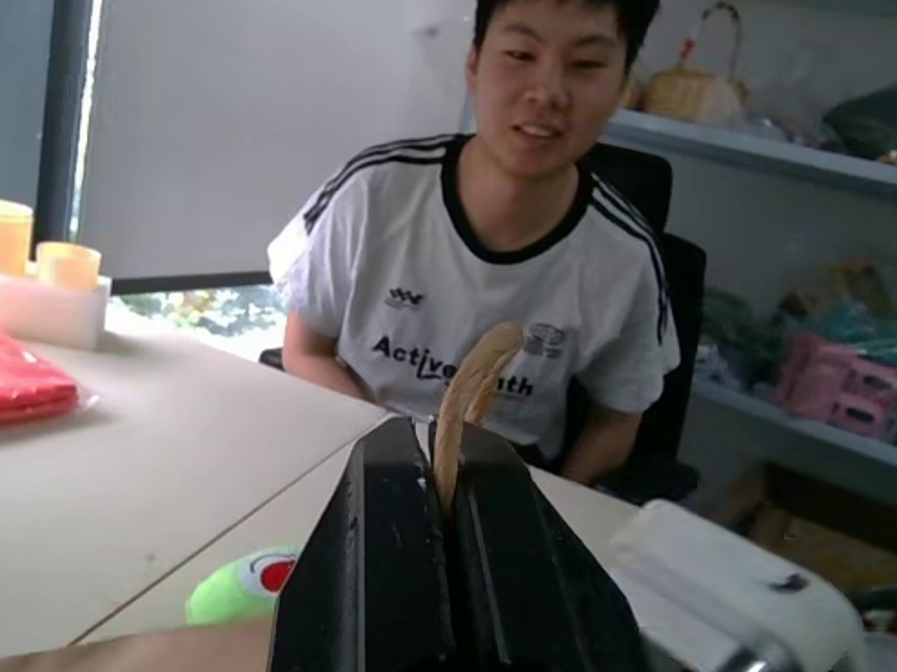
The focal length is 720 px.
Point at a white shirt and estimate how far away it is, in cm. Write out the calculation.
Location: (382, 266)
Opposite edges: (285, 230), (676, 344)
Size in pixels = √((676 − 285)² + (344 − 230)²) = 407 px
Real size ≈ 52.3 cm
Depth = focal length × real size / size in pixels = 720 × 52.3 / 407 = 92.5 cm
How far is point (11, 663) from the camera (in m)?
0.302
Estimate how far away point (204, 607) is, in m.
0.339
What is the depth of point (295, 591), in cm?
6.5
